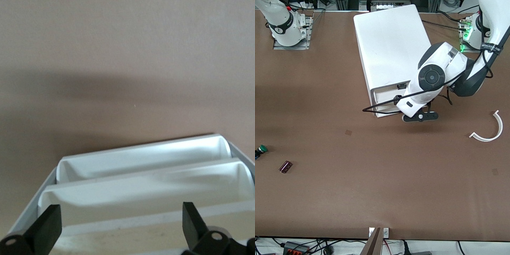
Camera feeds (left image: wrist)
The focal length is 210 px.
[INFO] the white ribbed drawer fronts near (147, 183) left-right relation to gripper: right
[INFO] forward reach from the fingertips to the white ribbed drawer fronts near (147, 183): 9 centimetres
